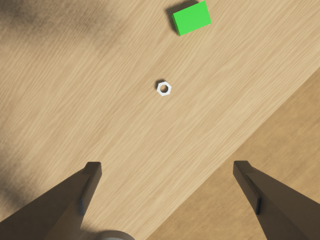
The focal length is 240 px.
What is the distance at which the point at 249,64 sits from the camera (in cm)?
34.7

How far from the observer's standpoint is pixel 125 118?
0.369 metres

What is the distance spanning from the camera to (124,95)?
0.357 metres

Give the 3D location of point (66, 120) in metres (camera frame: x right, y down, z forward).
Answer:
(-0.146, 0.002, 0.369)

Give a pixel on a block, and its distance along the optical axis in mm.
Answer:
(191, 18), 300 mm

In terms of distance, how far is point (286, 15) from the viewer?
1.072 ft

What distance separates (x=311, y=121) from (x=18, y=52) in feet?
3.868

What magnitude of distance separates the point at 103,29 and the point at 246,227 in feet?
4.218

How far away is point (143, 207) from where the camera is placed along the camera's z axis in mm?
420

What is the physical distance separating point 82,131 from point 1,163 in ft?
0.494

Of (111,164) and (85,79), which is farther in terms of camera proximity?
(111,164)

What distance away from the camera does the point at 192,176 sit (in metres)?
0.402

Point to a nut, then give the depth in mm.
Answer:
[165,92], 349 mm

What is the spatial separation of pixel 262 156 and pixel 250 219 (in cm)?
36.6

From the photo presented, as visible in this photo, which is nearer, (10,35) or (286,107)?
(10,35)

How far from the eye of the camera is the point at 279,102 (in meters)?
0.365

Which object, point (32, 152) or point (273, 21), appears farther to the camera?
point (32, 152)

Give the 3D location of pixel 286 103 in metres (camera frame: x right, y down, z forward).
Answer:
(0.562, -0.074, 1.067)

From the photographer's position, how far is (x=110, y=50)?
337mm
